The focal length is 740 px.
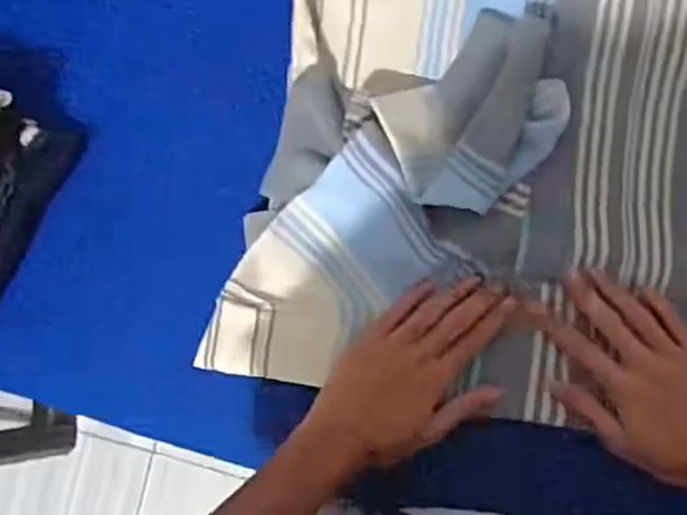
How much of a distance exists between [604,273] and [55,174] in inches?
17.21

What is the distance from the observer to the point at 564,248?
540 millimetres

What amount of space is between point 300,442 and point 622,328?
24.2 cm

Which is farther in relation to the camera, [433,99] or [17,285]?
[17,285]

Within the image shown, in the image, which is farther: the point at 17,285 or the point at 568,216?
the point at 17,285

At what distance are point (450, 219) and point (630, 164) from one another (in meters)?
0.142

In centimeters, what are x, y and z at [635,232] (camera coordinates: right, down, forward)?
(21.8, -1.8, 54.0)

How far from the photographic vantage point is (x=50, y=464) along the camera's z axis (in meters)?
1.385

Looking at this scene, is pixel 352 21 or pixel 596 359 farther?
pixel 352 21

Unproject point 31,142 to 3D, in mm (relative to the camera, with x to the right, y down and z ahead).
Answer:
(-244, -90, 585)

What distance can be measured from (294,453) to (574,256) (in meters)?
0.247

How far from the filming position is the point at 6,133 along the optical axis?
573 mm

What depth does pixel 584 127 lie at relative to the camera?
546mm

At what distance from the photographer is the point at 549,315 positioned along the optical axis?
53.6 centimetres

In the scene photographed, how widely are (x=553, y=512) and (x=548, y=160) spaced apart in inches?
9.86

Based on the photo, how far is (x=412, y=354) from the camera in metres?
0.525

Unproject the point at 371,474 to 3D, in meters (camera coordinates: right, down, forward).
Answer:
(0.020, 0.149, 0.502)

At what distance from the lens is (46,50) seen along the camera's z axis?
58.7cm

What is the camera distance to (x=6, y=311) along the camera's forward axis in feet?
1.979

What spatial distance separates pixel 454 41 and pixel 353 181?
14.0 centimetres

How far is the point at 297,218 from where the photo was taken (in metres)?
0.556
